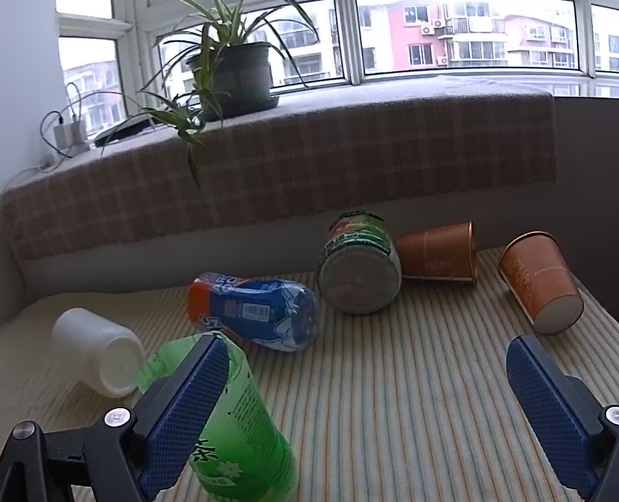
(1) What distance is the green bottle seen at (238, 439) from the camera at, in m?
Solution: 0.176 m.
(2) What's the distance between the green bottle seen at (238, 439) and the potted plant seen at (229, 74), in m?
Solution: 0.540 m.
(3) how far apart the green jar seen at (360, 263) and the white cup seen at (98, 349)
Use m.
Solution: 0.264 m.
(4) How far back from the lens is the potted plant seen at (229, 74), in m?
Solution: 0.550 m.
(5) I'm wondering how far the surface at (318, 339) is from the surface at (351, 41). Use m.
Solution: 1.030 m.
